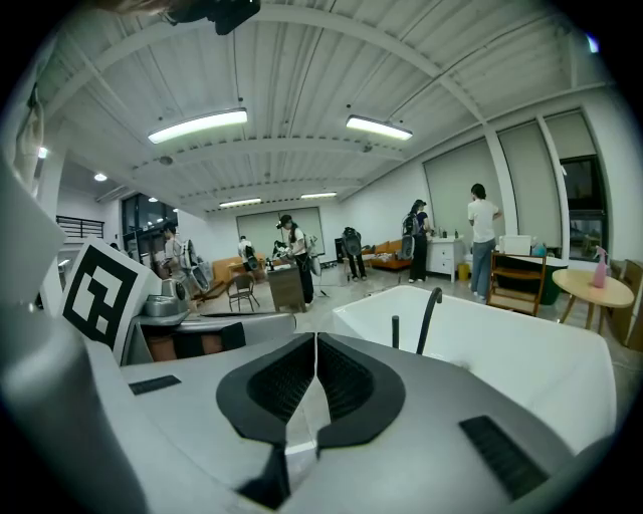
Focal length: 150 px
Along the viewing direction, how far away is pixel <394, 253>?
approx. 345.1 cm
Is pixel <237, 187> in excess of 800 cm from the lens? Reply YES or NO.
NO
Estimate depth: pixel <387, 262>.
approx. 359.0 cm
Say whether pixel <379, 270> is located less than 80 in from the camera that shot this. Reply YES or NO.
NO
